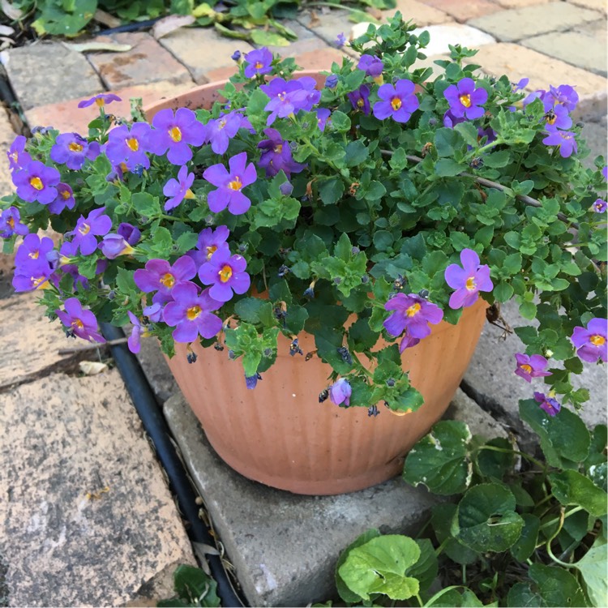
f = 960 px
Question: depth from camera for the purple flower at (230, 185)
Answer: 403 mm

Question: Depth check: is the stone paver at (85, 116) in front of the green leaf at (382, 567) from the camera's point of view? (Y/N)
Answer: N

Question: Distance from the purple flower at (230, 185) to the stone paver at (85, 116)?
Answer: 437 mm

